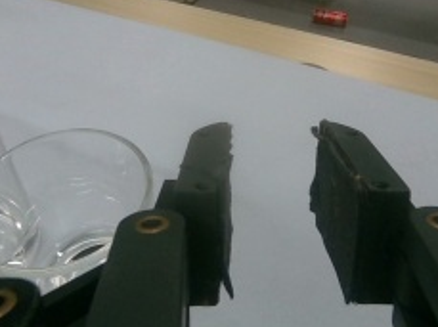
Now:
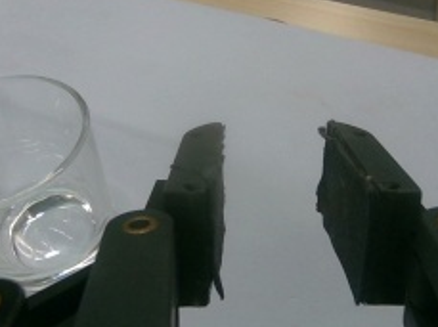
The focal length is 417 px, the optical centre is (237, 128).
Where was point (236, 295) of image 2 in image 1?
out of view
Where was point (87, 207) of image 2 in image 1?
hidden
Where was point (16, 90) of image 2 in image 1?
[77, 143]
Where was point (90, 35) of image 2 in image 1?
[134, 75]
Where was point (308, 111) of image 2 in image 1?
hidden
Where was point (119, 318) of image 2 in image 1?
on the gripper
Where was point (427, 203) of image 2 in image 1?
out of view
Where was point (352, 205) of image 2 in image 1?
on the gripper
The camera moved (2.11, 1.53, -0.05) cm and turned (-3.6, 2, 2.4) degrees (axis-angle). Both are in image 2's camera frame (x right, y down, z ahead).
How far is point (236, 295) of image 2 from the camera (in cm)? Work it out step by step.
Match in image 1: out of view, so can't triangulate
Depth ≈ 21.0 cm
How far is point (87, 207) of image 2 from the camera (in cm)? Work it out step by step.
Match in image 1: hidden, so can't triangulate
Depth ≈ 18.5 cm
